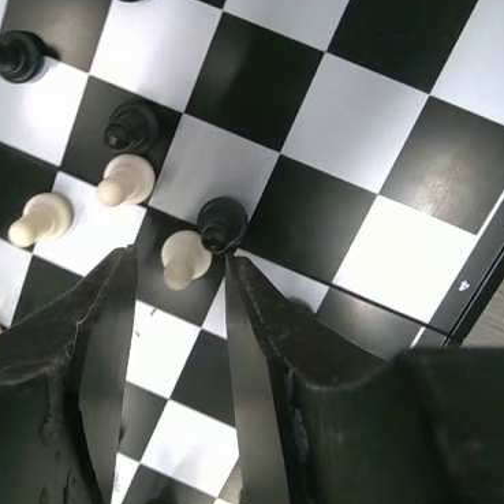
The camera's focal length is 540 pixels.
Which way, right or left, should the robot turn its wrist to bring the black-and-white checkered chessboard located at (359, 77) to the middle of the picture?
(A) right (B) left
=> A
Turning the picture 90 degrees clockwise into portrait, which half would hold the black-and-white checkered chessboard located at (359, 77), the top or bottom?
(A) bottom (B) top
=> A
